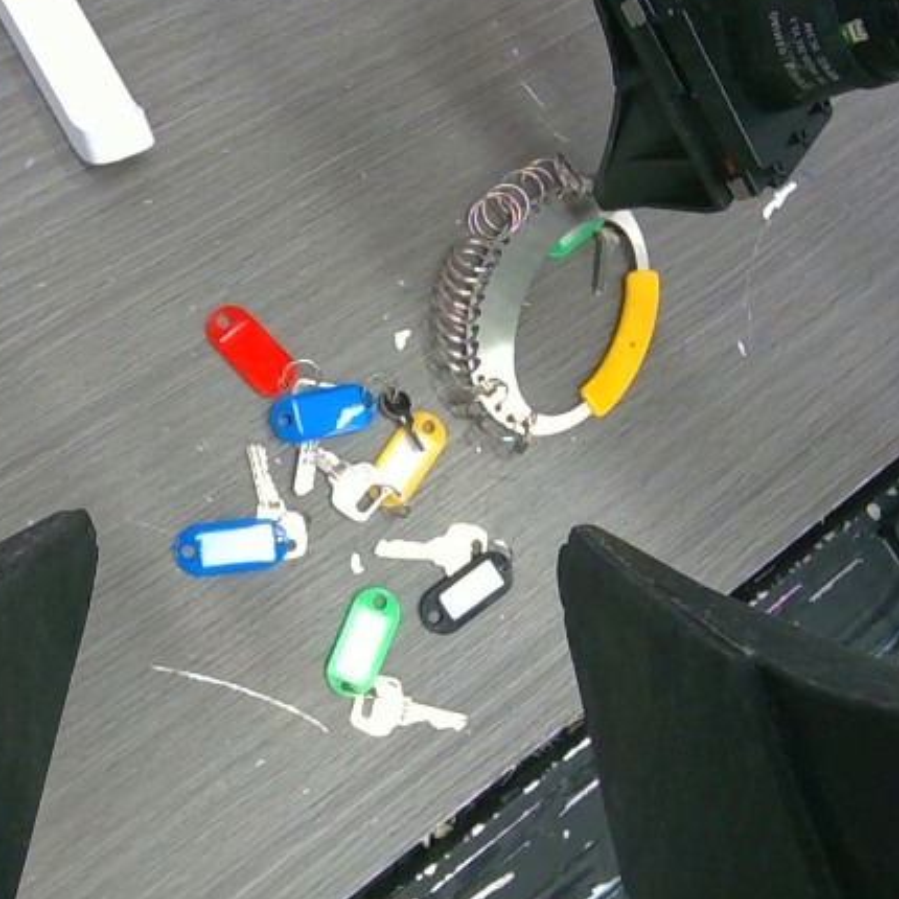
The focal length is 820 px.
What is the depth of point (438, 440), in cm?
37.6
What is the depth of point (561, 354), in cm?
40.0
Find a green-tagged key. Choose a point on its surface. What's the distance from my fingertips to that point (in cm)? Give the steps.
Where the fingertips would meet: pixel (324, 534), depth ~ 14.9 cm
Green-tagged key: pixel (362, 647), depth ~ 35.2 cm
Ahead = object depth - fingertip depth = 35.2 - 14.9 = 20.3 cm
Right of the fingertips ~ 1.3 cm
Down from the fingertips ~ 7.2 cm
Total distance = sqrt(ahead**2 + right**2 + down**2) = sqrt(20.3**2 + 1.3**2 + 7.2**2) = 21.6 cm
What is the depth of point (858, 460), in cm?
42.8
